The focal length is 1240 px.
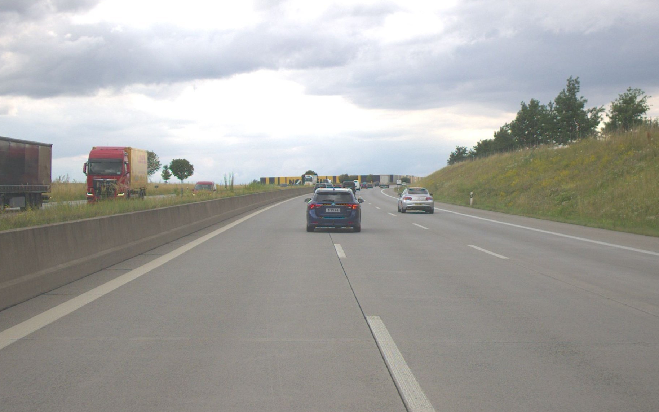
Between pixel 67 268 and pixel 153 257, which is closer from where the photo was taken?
pixel 67 268

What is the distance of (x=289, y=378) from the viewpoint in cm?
986

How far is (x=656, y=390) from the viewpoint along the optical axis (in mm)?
9397

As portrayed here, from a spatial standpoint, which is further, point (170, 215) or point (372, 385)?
point (170, 215)

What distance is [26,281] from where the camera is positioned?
51.2 feet

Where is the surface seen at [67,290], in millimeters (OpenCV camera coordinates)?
(-3694, 1189, 17468)

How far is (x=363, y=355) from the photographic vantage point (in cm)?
1114

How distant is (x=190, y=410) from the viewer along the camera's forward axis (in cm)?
833

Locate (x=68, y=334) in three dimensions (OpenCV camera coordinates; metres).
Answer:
(-2.61, 1.28, 12.35)

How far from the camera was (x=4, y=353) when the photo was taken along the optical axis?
11.1 m

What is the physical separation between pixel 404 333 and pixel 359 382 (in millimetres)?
3338

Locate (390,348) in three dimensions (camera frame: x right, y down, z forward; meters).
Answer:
(0.58, 1.33, 11.62)

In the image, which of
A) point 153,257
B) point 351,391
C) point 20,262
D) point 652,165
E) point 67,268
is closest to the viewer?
point 351,391

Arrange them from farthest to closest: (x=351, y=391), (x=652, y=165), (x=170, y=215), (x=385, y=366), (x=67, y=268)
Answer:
(x=652, y=165) → (x=170, y=215) → (x=67, y=268) → (x=385, y=366) → (x=351, y=391)

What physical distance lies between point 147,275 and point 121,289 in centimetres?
261

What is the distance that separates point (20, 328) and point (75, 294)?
3852mm

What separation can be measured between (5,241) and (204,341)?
4.10 m

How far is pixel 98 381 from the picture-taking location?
9.61m

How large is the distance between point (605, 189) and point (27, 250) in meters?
58.5

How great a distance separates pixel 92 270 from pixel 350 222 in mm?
18585

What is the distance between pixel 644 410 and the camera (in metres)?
8.56

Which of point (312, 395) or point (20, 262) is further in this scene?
point (20, 262)

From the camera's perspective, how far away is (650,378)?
994cm
